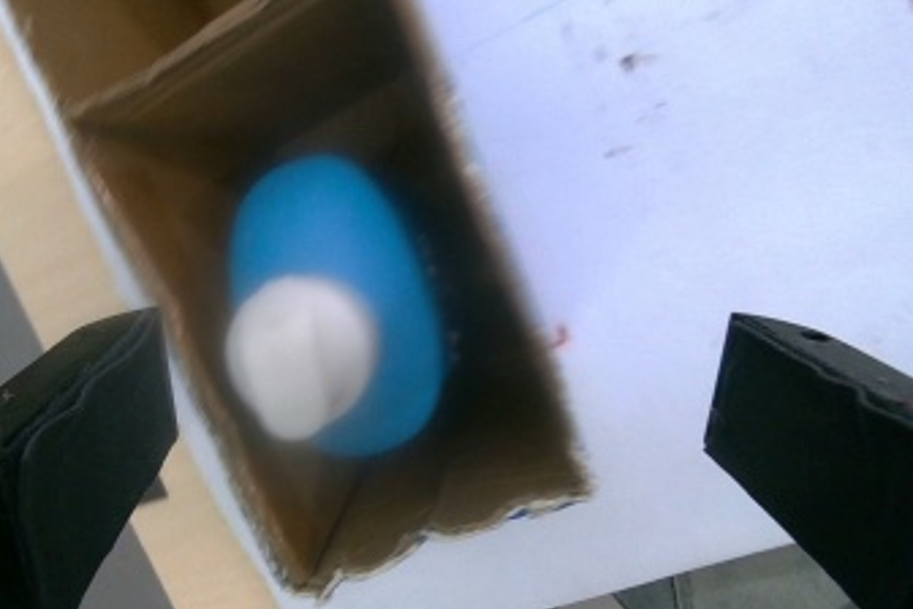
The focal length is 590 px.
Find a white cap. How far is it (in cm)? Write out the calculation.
Location: (302, 333)
Edges: (250, 403), (356, 297)
Span in pixels = √((356 - 250)² + (403 - 297)²) = 150 px
Real span ≈ 3.2 cm
Depth = focal length × real span / span in pixels = 590 × 3.2 / 150 = 12.6 cm
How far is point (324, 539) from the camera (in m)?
0.200
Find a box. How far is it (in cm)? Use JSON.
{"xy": [218, 80], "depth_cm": 17.5}
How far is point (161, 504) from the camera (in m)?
0.386
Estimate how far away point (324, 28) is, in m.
0.179
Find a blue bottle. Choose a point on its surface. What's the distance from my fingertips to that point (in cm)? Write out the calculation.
Where the fingertips would meet: at (431, 352), depth ≈ 11.4 cm
Blue bottle: at (335, 346), depth ≈ 12.1 cm
Forward = object depth - fingertip depth = 12.1 - 11.4 = 0.7 cm
Right of the fingertips ≈ -1.9 cm
Down from the fingertips ≈ -0.1 cm
Straight-line distance = √(forward² + right² + down²) = √(0.7² + (-1.9)² + (-0.1)²) = 2.0 cm
